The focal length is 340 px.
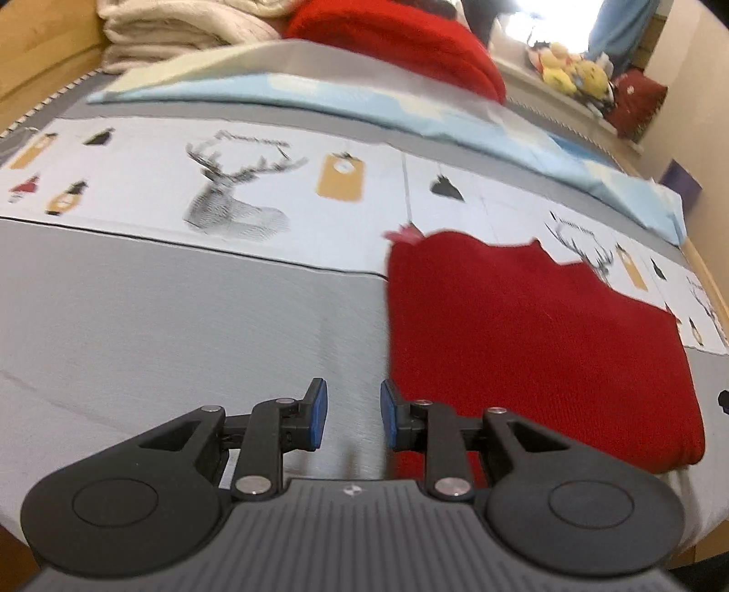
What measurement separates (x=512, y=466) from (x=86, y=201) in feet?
1.676

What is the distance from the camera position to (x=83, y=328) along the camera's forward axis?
245 mm

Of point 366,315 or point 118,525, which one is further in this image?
point 366,315

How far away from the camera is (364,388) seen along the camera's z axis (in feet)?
0.916

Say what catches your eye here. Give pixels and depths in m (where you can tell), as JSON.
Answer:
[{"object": "red garment", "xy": [524, 346]}, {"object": "grey ribbed plate", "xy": [351, 528], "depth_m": 0.049}, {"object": "grey bed cover", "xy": [160, 328], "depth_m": 0.267}]

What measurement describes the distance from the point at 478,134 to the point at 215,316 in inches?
27.55

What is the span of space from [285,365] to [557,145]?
0.982 metres

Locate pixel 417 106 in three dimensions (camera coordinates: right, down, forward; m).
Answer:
(0.145, -0.462, 0.688)

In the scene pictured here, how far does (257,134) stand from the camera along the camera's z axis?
0.499m

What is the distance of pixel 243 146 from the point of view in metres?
0.469

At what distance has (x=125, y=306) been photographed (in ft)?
0.889

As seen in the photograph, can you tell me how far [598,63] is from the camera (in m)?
1.127

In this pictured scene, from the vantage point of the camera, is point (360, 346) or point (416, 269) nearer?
point (360, 346)

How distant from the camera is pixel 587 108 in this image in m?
1.064

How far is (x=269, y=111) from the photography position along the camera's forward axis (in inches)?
22.21

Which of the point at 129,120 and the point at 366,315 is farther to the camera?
the point at 129,120

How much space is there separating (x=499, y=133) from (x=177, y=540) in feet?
2.984

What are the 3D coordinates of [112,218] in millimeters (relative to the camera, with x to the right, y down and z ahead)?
(-298, -105, 329)
